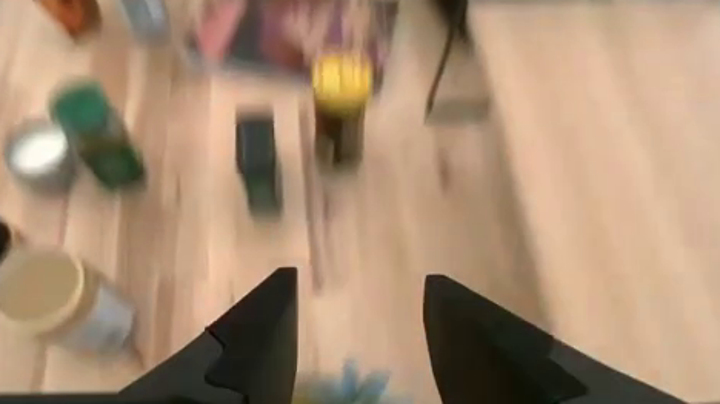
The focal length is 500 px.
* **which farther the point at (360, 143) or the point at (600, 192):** The point at (360, 143).
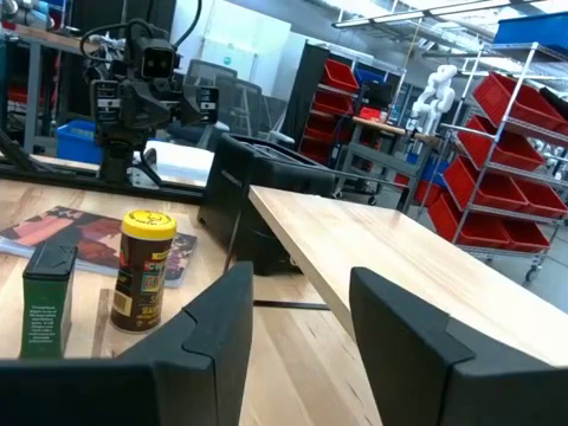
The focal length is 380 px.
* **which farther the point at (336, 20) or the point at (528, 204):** The point at (336, 20).
